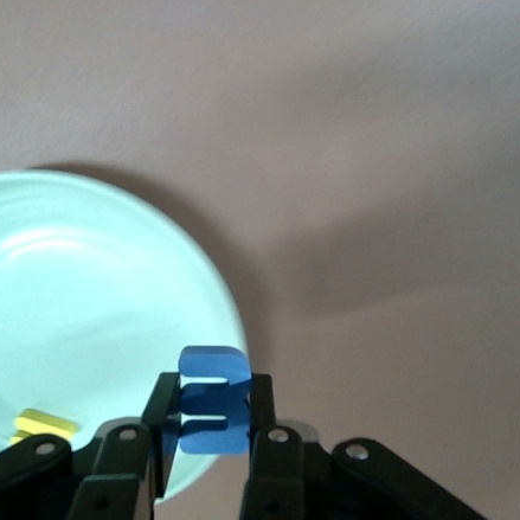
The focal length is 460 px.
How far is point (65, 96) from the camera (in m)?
0.228
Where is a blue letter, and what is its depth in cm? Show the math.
Location: (212, 395)
Endpoints: (215, 346), (215, 454)
Span in the image = 454 - 346 = 108 px
Actual span ≈ 3.5 cm
Depth = focal length × actual span / span in the image = 460 × 3.5 / 108 = 14.9 cm
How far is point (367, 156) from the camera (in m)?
0.232
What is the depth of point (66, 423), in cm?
27.1
